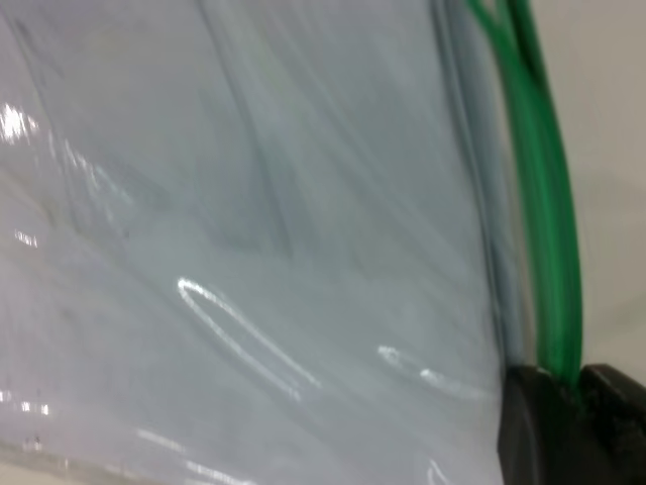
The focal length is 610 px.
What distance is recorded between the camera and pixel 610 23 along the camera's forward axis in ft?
0.676

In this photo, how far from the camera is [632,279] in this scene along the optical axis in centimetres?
17.7

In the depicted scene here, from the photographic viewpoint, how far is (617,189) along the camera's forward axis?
18.6 centimetres

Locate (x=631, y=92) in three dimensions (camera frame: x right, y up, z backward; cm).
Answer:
(9.9, 4.9, -19.6)

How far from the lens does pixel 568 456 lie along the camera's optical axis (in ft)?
0.301

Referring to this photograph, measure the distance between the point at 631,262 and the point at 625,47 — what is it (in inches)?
2.89

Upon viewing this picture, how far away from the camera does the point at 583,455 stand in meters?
0.091

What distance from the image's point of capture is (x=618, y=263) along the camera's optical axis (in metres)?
0.180

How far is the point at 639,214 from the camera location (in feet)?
0.596

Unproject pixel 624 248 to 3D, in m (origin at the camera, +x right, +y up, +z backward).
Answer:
(0.089, 0.000, -0.180)

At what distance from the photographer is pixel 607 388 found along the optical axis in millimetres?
113

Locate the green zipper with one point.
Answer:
(550,223)
